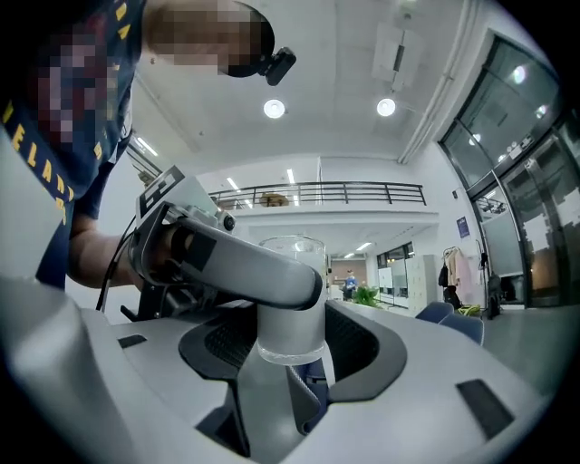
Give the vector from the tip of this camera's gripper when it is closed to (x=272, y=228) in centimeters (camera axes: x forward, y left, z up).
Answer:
(350.9, 49.3, 18.5)

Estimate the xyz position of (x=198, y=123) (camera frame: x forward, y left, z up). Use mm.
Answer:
(3336, 3092, 3700)

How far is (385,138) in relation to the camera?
140.78 inches

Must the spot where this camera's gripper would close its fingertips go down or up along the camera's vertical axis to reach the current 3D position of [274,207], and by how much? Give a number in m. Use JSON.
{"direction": "up", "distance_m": 0.682}

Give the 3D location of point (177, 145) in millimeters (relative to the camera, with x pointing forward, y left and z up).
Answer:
(3891, 4471, 3474)

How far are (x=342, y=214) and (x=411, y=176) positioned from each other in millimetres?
3114

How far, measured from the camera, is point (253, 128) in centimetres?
364.9

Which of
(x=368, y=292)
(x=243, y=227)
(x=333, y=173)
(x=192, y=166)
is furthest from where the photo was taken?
(x=192, y=166)

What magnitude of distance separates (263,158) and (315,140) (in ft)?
6.05

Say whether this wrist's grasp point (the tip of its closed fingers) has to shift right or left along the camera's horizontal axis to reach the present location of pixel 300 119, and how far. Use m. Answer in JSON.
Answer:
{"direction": "right", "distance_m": 0.288}

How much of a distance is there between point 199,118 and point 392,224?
662.5 cm

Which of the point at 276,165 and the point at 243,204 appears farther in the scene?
the point at 276,165

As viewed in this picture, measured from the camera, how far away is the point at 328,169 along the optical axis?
13.058ft

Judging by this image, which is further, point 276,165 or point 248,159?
point 276,165

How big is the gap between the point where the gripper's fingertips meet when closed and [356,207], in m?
3.39

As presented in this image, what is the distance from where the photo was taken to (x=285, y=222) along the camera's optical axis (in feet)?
10.66

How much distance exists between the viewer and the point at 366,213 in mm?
3051

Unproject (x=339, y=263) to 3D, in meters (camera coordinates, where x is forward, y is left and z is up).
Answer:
(6.520, -2.397, -1.465)

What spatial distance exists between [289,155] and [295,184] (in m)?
1.34

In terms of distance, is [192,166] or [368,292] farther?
[192,166]

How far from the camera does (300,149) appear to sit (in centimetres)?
408.2

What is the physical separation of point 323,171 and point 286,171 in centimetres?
218.2

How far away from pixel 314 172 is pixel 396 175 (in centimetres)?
318.6

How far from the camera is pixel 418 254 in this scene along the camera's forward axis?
352.9 centimetres

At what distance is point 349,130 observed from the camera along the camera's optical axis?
3.57 m

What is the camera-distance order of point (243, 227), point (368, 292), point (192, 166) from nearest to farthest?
point (368, 292) < point (243, 227) < point (192, 166)

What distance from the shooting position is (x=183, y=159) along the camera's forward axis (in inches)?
172.95
